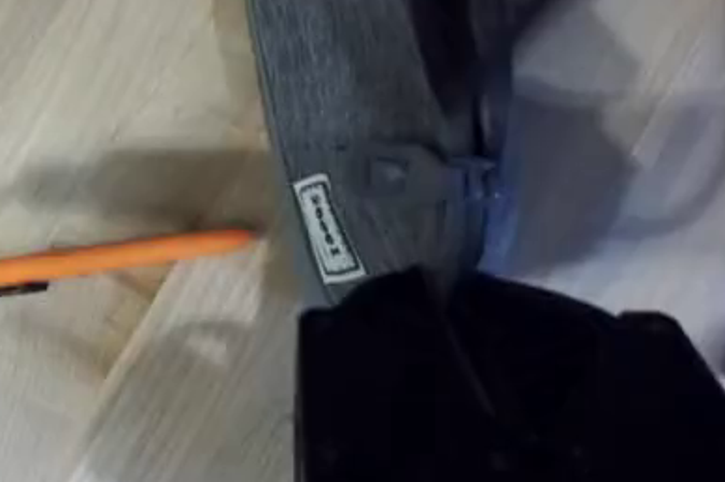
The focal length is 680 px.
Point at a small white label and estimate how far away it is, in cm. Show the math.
Location: (337, 260)
Edge pixels: (308, 176), (345, 280)
Apparent size = sqrt((345 - 308)**2 + (280 - 176)**2) = 110 px
Real size ~ 3.4 cm
Distance = focal length * real size / apparent size = 680 * 3.4 / 110 = 21.0 cm
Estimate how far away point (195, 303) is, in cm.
27.1
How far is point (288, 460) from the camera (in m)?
0.27
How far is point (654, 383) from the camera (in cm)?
14.2
